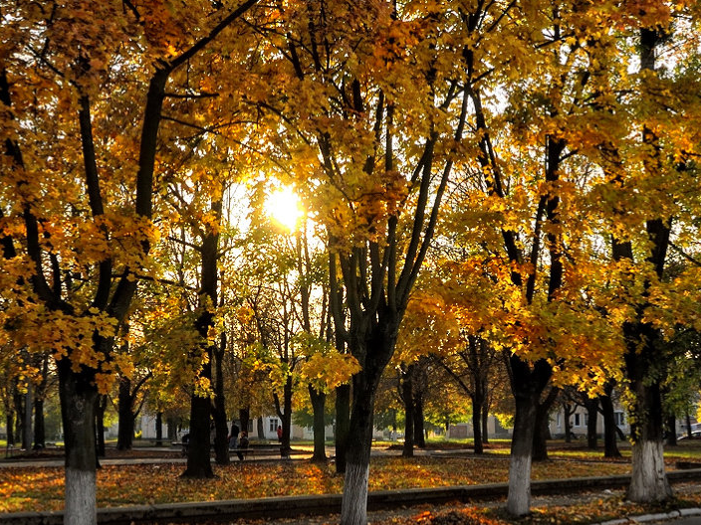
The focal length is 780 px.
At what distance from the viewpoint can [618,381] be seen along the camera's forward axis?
793 inches

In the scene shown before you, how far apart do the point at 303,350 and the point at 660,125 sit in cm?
1326

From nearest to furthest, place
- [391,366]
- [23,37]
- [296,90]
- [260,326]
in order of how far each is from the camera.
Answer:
[23,37]
[296,90]
[391,366]
[260,326]

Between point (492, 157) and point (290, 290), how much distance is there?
70.2 feet

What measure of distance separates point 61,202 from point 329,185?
4085 millimetres

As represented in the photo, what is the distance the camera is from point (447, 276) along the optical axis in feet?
53.0

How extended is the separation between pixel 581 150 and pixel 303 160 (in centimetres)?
620

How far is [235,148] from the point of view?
45.4 ft

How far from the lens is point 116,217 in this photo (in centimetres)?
1037

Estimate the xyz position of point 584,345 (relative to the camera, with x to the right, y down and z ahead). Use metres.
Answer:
(4.36, 1.56, 14.62)

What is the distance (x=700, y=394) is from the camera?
5727 centimetres

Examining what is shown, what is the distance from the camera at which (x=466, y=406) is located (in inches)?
2409

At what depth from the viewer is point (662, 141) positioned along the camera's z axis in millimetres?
17755

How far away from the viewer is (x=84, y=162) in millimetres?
12330

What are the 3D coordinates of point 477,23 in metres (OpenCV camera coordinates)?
(2.19, -4.14, 13.90)

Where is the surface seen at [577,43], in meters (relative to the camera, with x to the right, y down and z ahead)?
(4.48, -4.33, 15.96)

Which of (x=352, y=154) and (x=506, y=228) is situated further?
(x=506, y=228)

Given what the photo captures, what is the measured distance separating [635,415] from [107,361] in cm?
1332

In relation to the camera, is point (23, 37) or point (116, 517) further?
point (116, 517)

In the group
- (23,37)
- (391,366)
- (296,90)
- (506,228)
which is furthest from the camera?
(391,366)

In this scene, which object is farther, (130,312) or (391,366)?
(391,366)

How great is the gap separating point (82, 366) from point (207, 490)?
947 cm

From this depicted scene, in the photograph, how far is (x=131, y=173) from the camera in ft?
40.3
